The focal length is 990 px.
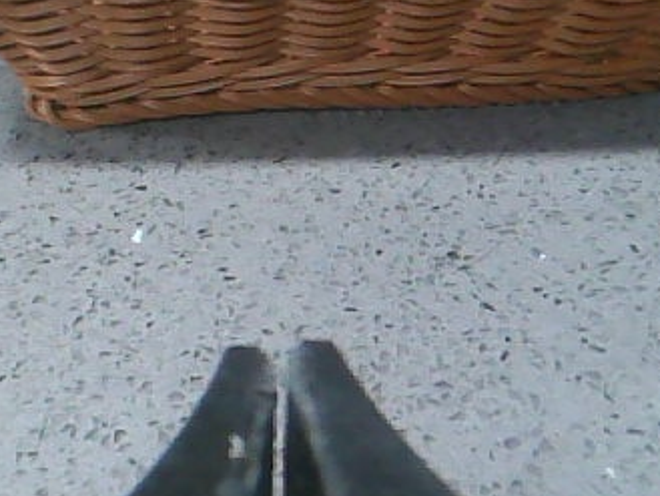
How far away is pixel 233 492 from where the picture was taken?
0.078 m

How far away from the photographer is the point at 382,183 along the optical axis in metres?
0.233

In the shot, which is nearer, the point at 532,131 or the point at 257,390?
the point at 257,390

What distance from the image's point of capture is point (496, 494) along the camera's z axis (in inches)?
6.53

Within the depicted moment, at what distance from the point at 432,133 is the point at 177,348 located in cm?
9.4

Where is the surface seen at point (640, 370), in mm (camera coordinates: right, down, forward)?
(57, 22, 187)

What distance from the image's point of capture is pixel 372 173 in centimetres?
23.6

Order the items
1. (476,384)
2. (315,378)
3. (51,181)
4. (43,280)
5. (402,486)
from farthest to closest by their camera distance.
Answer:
(51,181), (43,280), (476,384), (315,378), (402,486)

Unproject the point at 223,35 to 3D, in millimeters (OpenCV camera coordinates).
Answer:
(-25, -49, 225)

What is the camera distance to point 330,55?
235mm

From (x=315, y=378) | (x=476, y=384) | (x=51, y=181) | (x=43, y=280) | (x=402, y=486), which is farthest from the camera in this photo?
(x=51, y=181)

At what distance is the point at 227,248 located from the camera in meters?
0.214

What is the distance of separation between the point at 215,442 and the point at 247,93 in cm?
16.7

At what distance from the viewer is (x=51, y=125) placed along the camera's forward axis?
9.92 inches

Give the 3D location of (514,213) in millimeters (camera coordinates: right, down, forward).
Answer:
(41, -8, 224)

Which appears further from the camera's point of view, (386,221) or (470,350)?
(386,221)

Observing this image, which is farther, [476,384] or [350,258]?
[350,258]

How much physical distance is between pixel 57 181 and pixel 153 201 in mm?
26

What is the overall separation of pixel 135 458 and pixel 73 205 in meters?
0.076

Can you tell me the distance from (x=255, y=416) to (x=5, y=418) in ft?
0.325

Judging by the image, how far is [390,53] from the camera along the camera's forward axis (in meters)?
0.237

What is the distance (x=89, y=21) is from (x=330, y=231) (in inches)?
2.84

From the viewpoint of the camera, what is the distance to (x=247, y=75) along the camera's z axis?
0.780 ft
